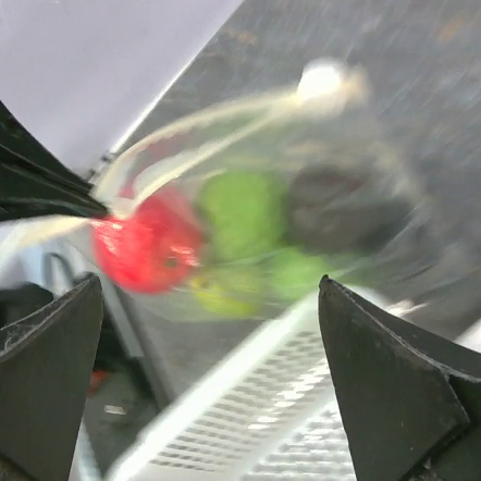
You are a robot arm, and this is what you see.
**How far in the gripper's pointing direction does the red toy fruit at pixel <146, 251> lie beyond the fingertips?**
0.094 meters.

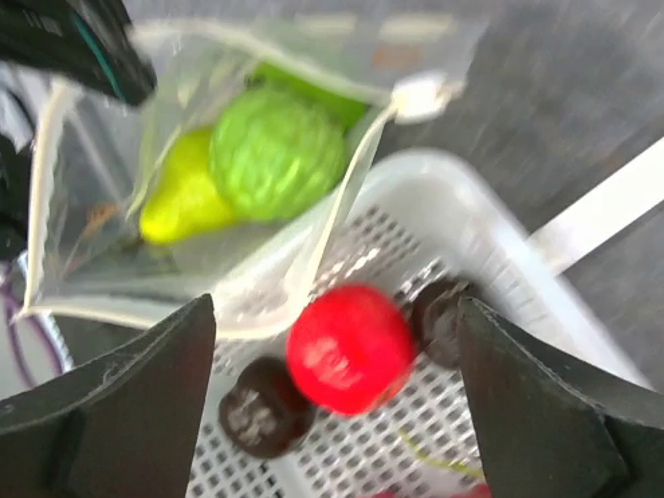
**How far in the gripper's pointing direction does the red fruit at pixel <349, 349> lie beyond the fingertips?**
0.064 meters.

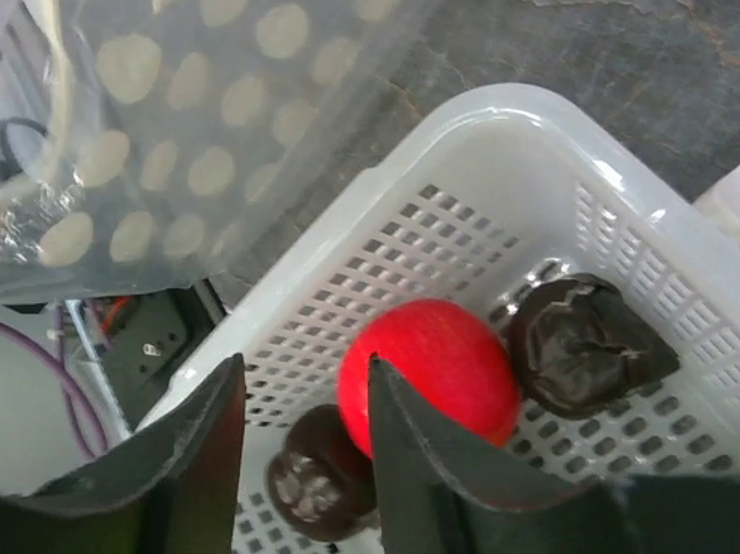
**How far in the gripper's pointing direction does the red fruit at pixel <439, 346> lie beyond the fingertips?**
0.055 meters.

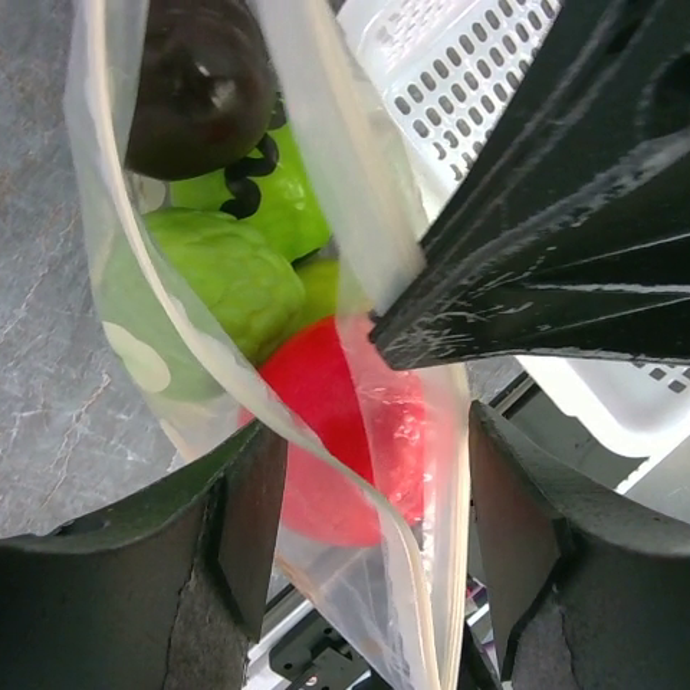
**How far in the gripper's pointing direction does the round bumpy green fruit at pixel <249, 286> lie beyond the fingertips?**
0.067 meters.

